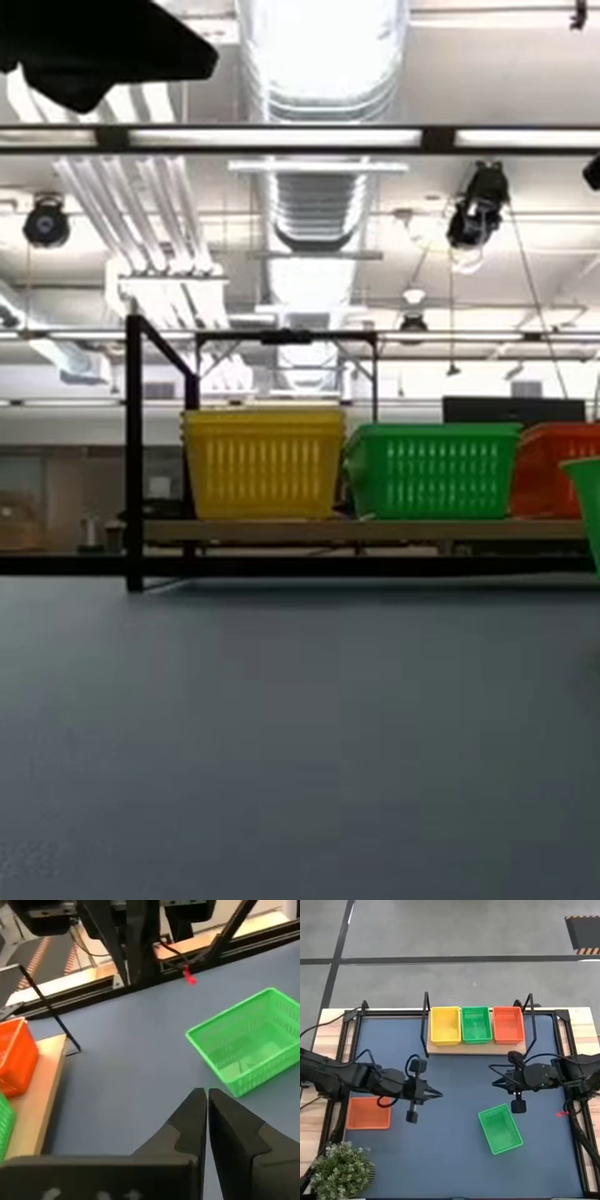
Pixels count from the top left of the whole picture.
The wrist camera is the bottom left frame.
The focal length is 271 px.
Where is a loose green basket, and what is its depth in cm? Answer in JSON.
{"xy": [256, 1041], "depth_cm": 41.0}
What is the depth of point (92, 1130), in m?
0.374
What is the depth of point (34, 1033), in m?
0.568
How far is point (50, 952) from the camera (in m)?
2.995
